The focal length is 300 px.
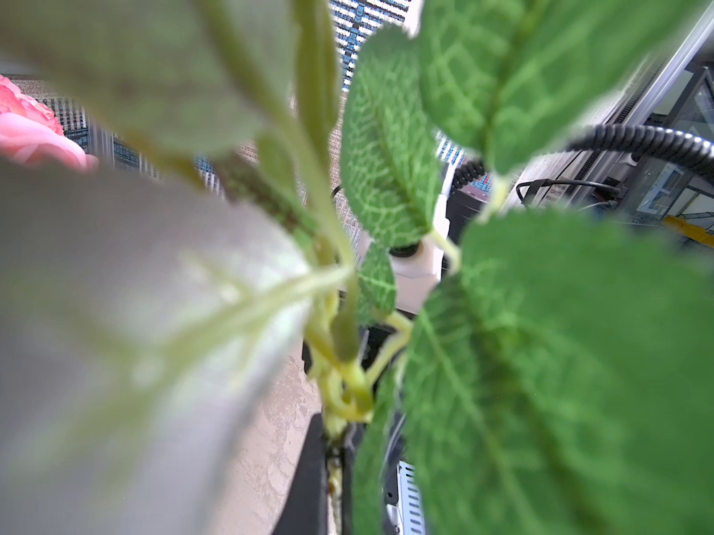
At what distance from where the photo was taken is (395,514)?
1.627 feet

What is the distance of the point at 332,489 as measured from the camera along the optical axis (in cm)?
8.6

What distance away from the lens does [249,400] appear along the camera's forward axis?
67 millimetres

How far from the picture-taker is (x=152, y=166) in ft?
0.179

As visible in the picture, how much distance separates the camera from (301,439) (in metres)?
0.526

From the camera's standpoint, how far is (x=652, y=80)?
555 mm

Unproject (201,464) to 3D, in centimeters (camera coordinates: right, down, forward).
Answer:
(-3.0, 3.6, 5.7)

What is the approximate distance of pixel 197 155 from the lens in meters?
0.064

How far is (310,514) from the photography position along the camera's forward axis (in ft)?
0.199

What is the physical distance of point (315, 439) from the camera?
81mm
